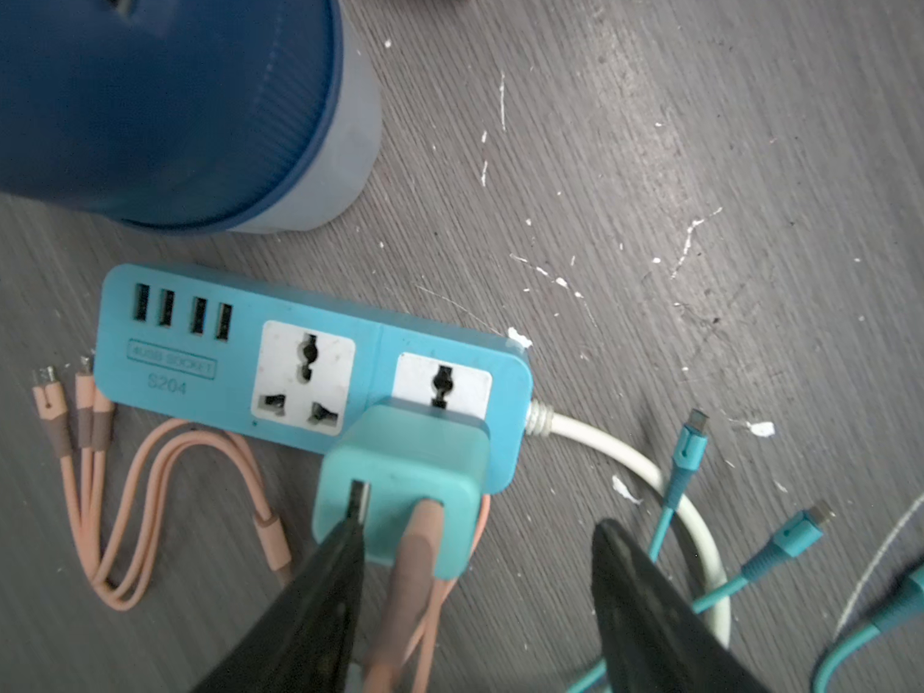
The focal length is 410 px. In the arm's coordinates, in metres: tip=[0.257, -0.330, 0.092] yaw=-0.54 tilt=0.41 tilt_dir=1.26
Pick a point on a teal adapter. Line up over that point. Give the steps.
Teal adapter: at (416, 450)
Where the gripper would land: (471, 544)
Offset right in the image ≈ -0.014 m
Offset up in the image ≈ 0.019 m
Image right, in the arm's axes = (cos(yaw), sin(yaw)) = (cos(-0.54), sin(-0.54)) = (0.858, -0.514)
Image up, in the arm's axes = (-sin(yaw), cos(yaw)) = (0.514, 0.858)
Move = offset right × image right + offset up × image up = -0.014 × (0.858, -0.514) + 0.019 × (0.514, 0.858) = (-0.002, 0.023) m
Goal = tip + move = (0.257, -0.330) + (-0.002, 0.023) = (0.255, -0.307) m
Length of the move = √((-0.002)² + 0.023²) = 0.023 m
Lined up before moving (within 0.02 m)? 0.023 ≥ 0.02, so no
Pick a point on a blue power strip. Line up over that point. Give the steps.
Blue power strip: at (225, 351)
Where the gripper would land: (471, 544)
Offset right in the image ≈ -0.090 m
Offset up in the image ≈ 0.035 m
Image right, in the arm's axes = (cos(yaw), sin(yaw)) = (cos(-0.54), sin(-0.54)) = (0.858, -0.514)
Image up, in the arm's axes = (-sin(yaw), cos(yaw)) = (0.514, 0.858)
Move = offset right × image right + offset up × image up = -0.090 × (0.858, -0.514) + 0.035 × (0.514, 0.858) = (-0.059, 0.076) m
Goal = tip + move = (0.257, -0.330) + (-0.059, 0.076) = (0.198, -0.254) m
Length of the move = √((-0.059)² + 0.076²) = 0.096 m
Lined up before moving (within 0.02 m)? 0.096 ≥ 0.02, so no
